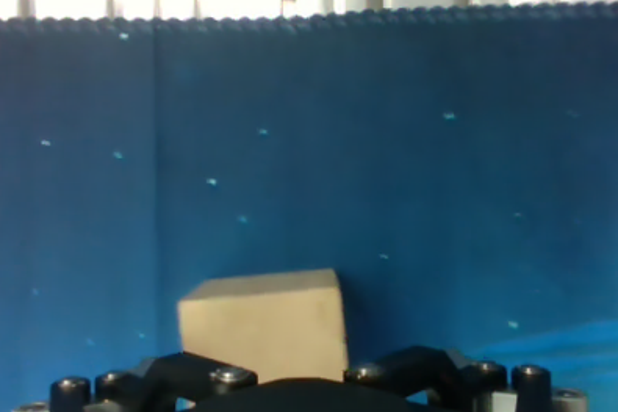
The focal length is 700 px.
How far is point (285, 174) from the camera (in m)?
0.319
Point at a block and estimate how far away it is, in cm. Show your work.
Pixel: (262, 321)
Edge pixels: (181, 335), (343, 324)
Size in the image = √((343 - 181)² + (335 - 324)²) = 162 px
Real size ≈ 5.9 cm
Depth = focal length × real size / size in the image = 700 × 5.9 / 162 = 25.5 cm
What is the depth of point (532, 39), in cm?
32.1
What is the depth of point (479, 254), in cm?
31.6
